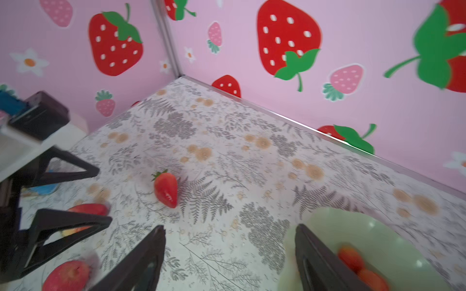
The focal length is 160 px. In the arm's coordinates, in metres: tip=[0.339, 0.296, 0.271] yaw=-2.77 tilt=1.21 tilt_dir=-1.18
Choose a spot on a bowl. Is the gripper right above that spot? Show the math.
Bowl: at (378, 236)
Spot straight below the gripper: (236, 279)
Error right in the image ≈ 0.235 m
Error up in the image ≈ 0.044 m
Image right, in the arm's axes = (cos(yaw), sin(yaw)) = (cos(-2.77), sin(-2.77)) = (-0.932, -0.363)
Image up, in the arm's axes = (-sin(yaw), cos(yaw)) = (0.363, -0.932)
Move = error right × image right + error up × image up = 0.235 × (-0.932, -0.363) + 0.044 × (0.363, -0.932) = (-0.203, -0.126) m
Goal = tip + move = (0.339, 0.296) + (-0.203, -0.126) = (0.136, 0.170) m
Length of the move = √((-0.203)² + (-0.126)²) = 0.239 m
Lined up (within 0.02 m)? 0.239 ≥ 0.02, so no
